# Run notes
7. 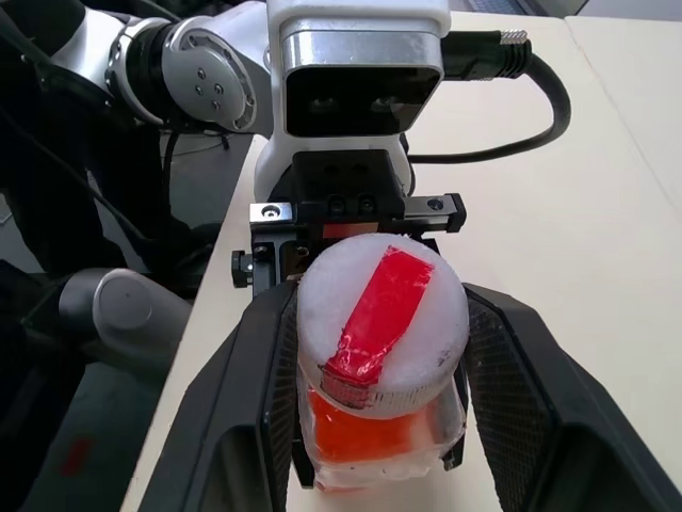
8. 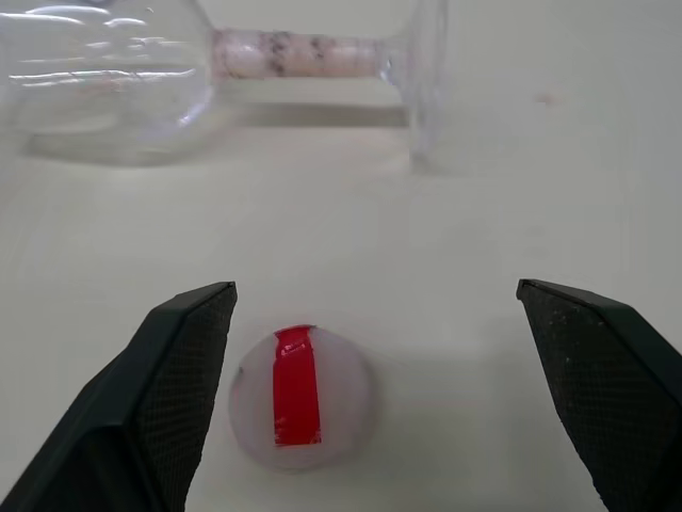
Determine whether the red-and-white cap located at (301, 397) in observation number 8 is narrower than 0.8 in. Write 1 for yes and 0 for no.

0

